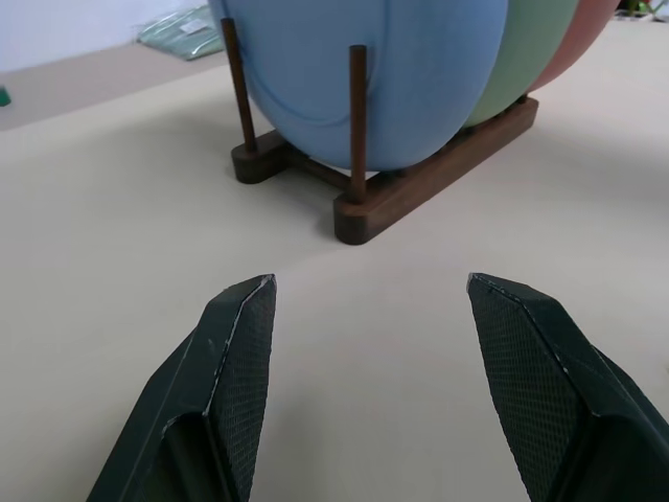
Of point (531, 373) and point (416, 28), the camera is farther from point (416, 28).
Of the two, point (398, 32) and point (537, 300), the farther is point (398, 32).
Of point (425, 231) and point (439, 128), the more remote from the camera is point (425, 231).
